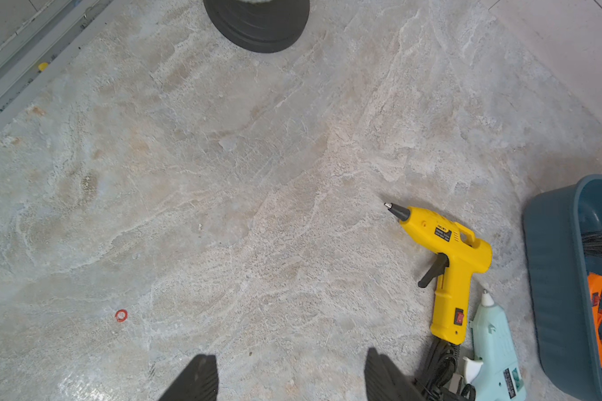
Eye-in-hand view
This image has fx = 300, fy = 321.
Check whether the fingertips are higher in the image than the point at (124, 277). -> No
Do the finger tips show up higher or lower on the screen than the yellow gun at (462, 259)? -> Lower
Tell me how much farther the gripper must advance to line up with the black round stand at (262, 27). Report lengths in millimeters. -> About 271 millimeters
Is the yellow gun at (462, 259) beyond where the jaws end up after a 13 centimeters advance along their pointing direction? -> Yes
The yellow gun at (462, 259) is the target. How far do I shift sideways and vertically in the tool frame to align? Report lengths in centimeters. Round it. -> Right 18 centimeters / down 11 centimeters
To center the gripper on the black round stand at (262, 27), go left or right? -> Left
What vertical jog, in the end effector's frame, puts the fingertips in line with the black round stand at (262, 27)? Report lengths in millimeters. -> Up 94 millimeters
